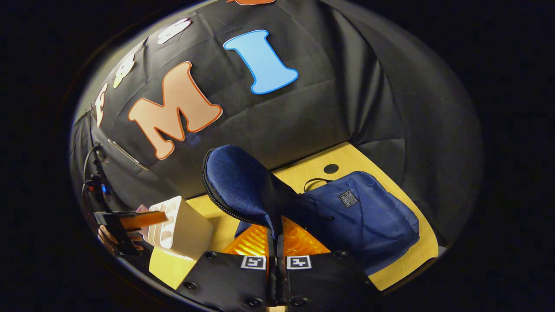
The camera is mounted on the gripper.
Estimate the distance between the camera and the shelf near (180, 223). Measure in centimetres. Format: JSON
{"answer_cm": 28.1}
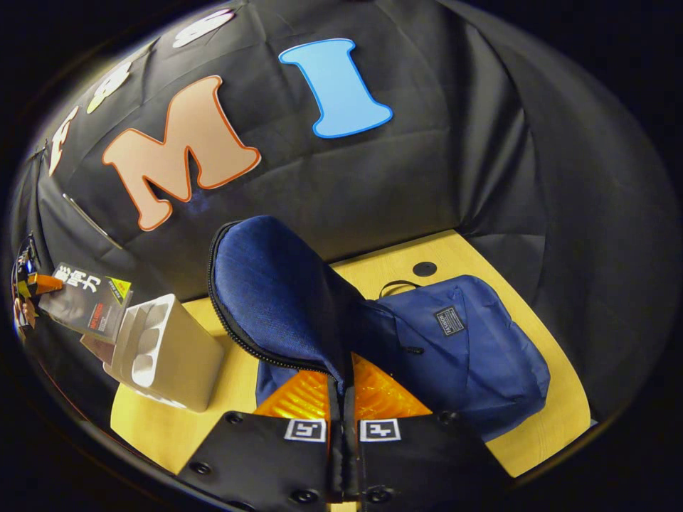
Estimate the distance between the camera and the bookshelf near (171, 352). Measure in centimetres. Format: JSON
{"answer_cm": 26.6}
